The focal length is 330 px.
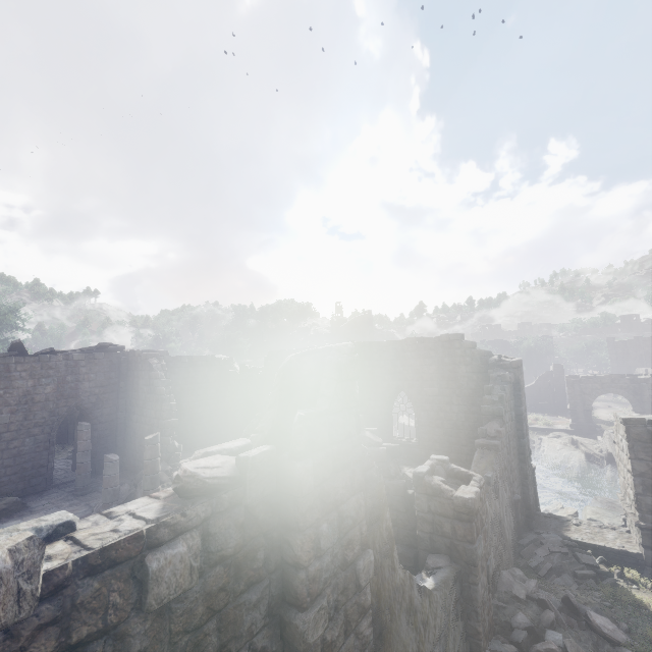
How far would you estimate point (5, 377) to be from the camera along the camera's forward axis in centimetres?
1608

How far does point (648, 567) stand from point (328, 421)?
52.1 ft

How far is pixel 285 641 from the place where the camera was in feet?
10.8

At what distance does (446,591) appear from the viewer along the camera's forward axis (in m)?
6.63

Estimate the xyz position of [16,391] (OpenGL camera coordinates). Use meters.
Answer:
(-15.50, -3.29, -16.34)

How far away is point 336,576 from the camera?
145 inches

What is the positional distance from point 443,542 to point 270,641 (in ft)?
19.4

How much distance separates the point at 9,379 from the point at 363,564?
66.4ft

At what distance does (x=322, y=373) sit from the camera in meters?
4.61

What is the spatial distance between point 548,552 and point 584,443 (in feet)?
88.3

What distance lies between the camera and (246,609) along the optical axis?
10.1 ft

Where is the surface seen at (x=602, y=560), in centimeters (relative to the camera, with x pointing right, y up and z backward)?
(1027, -872, -1211)

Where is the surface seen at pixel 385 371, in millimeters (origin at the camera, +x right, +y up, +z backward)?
(3636, -2766, -19891)

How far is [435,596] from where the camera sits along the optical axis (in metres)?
6.22

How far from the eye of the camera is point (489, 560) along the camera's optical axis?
26.7 ft

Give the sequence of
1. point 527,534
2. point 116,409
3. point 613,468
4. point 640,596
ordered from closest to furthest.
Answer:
point 640,596 → point 527,534 → point 116,409 → point 613,468

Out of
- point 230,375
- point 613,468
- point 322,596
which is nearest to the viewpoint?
point 322,596

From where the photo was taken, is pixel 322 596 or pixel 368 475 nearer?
pixel 322 596

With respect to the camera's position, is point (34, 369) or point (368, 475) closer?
point (368, 475)

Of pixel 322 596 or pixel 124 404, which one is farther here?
pixel 124 404

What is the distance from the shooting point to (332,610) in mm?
3562

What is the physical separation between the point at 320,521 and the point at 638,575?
1498 centimetres

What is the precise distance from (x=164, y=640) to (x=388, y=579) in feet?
12.1
